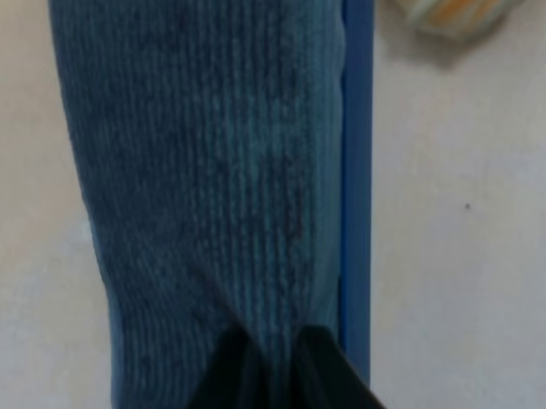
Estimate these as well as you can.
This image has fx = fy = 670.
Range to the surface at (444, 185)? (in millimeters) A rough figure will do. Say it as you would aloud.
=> two hundred seventy-eight millimetres
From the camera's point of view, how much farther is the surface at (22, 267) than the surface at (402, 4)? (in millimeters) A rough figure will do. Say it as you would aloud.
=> eighty-seven millimetres
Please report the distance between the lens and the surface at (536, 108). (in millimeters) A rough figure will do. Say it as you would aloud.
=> two hundred sixty-seven millimetres
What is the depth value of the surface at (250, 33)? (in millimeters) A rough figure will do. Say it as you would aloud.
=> one hundred seven millimetres
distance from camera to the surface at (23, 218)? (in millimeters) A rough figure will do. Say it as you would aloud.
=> three hundred forty-one millimetres
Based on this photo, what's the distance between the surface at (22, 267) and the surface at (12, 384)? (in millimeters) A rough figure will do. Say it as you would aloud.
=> sixty-two millimetres
